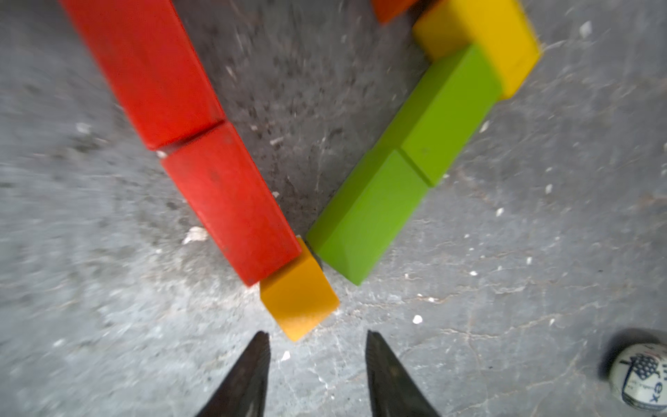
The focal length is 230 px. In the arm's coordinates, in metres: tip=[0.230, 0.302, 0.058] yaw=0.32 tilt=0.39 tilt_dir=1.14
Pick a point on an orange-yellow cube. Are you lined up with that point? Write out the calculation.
Orange-yellow cube: at (299, 292)
Where the gripper would land: (315, 315)
Error right in the picture ≈ -0.008 m
Error up in the picture ≈ 0.012 m
Picture right, in the arm's axes = (cos(yaw), sin(yaw)) = (cos(0.32), sin(0.32)) = (0.949, 0.315)
Picture up, in the arm's axes = (-sin(yaw), cos(yaw)) = (-0.315, 0.949)
Move = error right * picture right + error up * picture up = -0.008 * (0.949, 0.315) + 0.012 * (-0.315, 0.949) = (-0.011, 0.009) m
Goal = tip + move = (0.230, 0.302) + (-0.011, 0.009) = (0.219, 0.311) m
Distance to move = sqrt((-0.011)^2 + 0.009^2) = 0.014 m
Lined up (within 0.02 m)? 0.014 < 0.02, so yes
